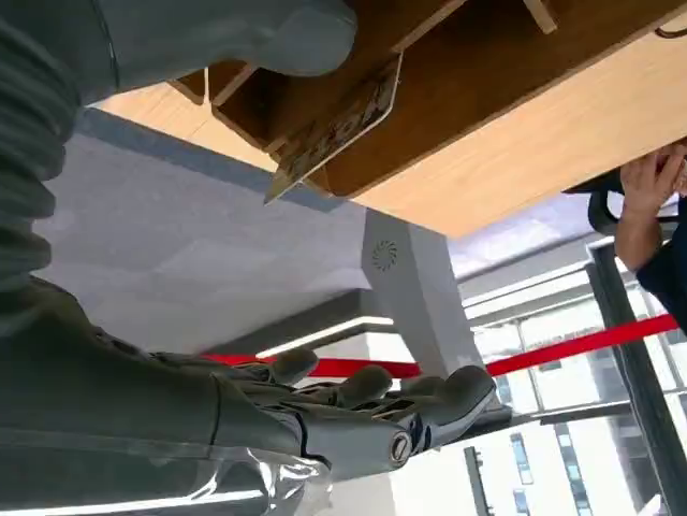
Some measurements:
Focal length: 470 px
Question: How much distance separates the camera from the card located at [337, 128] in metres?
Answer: The camera is 0.15 metres from the card located at [337, 128].

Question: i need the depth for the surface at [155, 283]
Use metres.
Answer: Maybe 2.64 metres.

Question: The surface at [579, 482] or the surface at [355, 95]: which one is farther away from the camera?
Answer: The surface at [579, 482] is further.

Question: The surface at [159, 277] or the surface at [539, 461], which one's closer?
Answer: Going with the surface at [159, 277].

